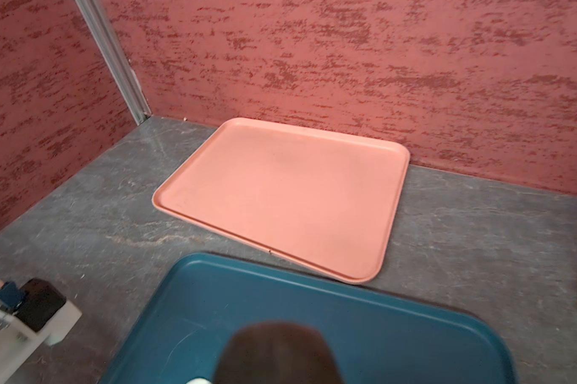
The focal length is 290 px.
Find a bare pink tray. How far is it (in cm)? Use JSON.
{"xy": [298, 192], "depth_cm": 46.0}
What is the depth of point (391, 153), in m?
0.486
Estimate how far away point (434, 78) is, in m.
0.401
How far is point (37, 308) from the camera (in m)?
0.237
